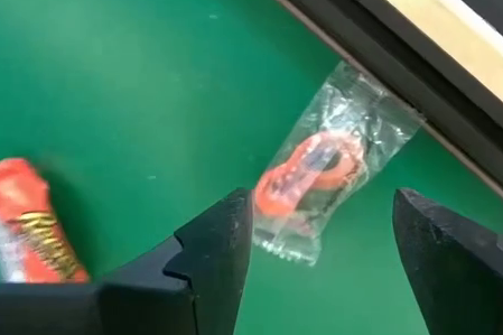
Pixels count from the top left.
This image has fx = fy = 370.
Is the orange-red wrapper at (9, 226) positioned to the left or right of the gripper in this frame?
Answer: Left, I think.
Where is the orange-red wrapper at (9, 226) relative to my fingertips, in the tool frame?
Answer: Move 12.6 centimeters left, 2.5 centimeters down and 2.8 centimeters forward.
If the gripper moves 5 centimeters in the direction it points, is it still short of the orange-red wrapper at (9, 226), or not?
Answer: no
